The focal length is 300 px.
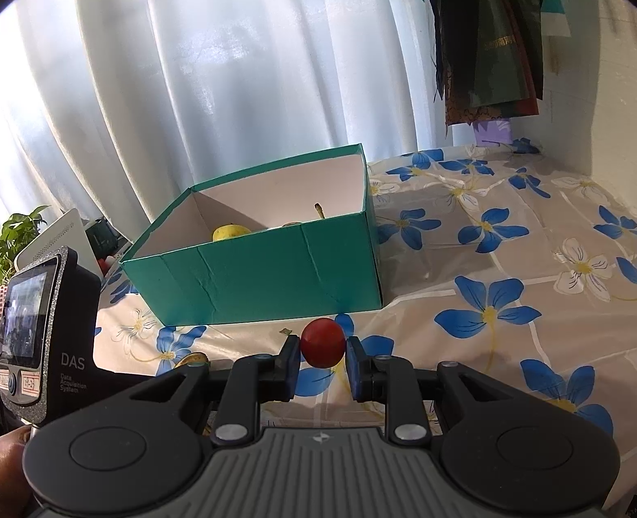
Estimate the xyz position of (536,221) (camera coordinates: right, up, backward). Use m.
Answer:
(0.292, 0.053, -0.329)

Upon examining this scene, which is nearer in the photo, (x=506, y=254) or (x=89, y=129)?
(x=506, y=254)

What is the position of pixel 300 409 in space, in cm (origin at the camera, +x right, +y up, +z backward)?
(-1.6, -12.5, -23.3)

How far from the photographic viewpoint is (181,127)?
0.54 meters

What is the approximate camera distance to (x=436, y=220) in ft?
1.31

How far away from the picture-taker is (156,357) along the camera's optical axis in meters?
0.32

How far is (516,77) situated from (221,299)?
0.45m

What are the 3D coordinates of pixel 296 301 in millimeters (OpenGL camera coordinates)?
(-22, -43, -304)

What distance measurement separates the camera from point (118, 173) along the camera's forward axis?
59.0cm

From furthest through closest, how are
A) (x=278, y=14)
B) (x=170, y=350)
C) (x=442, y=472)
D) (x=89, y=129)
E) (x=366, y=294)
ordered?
(x=89, y=129) → (x=278, y=14) → (x=170, y=350) → (x=366, y=294) → (x=442, y=472)

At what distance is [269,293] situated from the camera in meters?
0.30

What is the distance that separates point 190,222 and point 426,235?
359 mm

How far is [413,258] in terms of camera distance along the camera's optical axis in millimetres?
347

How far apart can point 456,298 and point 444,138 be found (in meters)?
0.49

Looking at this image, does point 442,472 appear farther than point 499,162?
No

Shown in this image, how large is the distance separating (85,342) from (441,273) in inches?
12.79

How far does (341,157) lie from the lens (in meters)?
0.42

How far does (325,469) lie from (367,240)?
0.22m

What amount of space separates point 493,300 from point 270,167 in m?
0.35

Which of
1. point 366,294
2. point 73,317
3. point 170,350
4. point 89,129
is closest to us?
point 73,317

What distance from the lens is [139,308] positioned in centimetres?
41.6

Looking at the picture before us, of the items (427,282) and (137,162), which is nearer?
(427,282)

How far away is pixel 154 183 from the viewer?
59.6 centimetres
